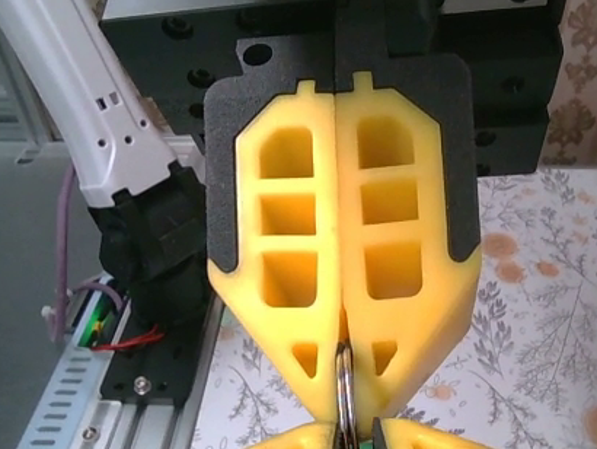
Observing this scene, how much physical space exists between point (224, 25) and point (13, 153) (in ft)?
2.439

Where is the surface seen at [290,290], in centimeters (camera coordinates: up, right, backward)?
(-1.3, -0.1, -11.5)

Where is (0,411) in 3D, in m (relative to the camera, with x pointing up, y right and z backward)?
(-0.149, -0.235, -0.470)

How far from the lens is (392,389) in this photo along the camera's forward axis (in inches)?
3.90

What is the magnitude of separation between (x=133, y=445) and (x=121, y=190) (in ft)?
0.636

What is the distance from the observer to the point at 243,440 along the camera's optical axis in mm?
433

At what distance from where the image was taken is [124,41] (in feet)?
0.423

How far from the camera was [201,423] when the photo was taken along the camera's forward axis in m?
0.448

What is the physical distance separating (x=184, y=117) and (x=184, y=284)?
34.3 centimetres

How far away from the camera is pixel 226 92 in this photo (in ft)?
0.379

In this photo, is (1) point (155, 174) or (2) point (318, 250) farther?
(1) point (155, 174)

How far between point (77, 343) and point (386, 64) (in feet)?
1.577

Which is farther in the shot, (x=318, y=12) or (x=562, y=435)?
(x=562, y=435)

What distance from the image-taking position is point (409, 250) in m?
0.103

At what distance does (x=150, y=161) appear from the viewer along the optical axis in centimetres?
43.3

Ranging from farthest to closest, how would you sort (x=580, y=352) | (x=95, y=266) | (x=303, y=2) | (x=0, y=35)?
(x=0, y=35) > (x=95, y=266) > (x=580, y=352) > (x=303, y=2)

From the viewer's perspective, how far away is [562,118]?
0.723 m
